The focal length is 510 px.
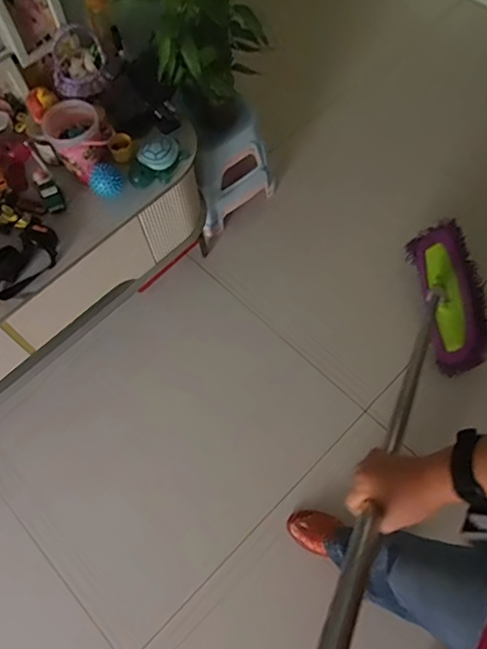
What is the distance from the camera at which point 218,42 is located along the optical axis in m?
1.128

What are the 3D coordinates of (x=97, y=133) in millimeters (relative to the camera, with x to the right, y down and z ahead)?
(-301, -393, 1060)

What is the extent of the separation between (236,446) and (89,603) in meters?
0.548

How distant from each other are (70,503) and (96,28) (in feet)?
3.745

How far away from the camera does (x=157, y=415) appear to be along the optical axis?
60.19 inches

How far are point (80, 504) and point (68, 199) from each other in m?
0.767

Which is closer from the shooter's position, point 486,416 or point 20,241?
point 20,241

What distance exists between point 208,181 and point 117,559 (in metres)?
1.024

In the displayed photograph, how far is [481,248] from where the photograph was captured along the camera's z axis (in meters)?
1.491

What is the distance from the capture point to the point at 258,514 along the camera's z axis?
1.446 m

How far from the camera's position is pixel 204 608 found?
1291mm

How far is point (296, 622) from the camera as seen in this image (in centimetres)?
132.3

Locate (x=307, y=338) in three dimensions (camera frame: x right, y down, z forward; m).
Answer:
(0.173, 0.038, 1.392)

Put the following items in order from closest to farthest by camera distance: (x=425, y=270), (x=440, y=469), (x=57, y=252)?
1. (x=440, y=469)
2. (x=57, y=252)
3. (x=425, y=270)

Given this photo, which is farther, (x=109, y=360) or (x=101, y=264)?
(x=109, y=360)

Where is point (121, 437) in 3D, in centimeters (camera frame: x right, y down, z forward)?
(-35.4, 32.7, 149.4)

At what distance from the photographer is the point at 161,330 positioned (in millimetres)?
1559

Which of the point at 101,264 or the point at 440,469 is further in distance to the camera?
the point at 101,264

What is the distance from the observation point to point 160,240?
126.8 cm

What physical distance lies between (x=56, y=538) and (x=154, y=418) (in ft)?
1.371

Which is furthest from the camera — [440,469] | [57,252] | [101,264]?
[101,264]

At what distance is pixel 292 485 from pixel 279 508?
0.073m

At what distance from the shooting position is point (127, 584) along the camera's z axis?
1.251 metres
